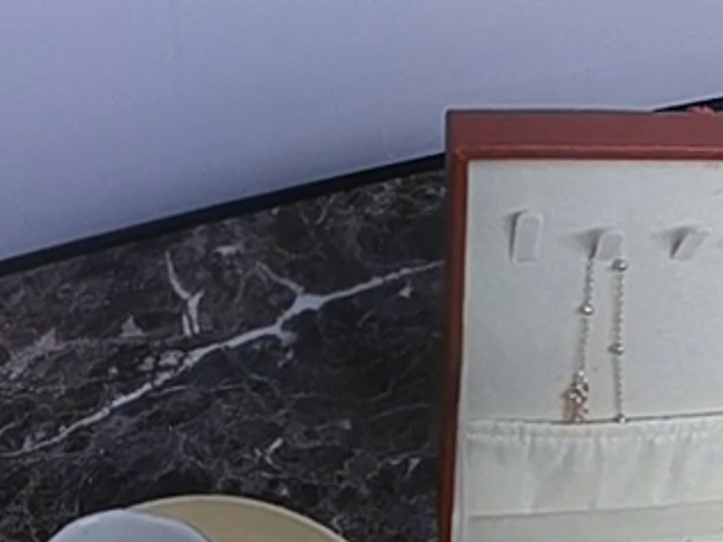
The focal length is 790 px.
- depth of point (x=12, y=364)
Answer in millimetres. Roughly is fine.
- 434 millimeters
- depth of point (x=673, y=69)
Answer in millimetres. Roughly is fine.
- 565 millimeters
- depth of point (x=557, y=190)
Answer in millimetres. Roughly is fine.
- 222 millimeters
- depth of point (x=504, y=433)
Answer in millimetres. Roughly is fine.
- 274 millimeters
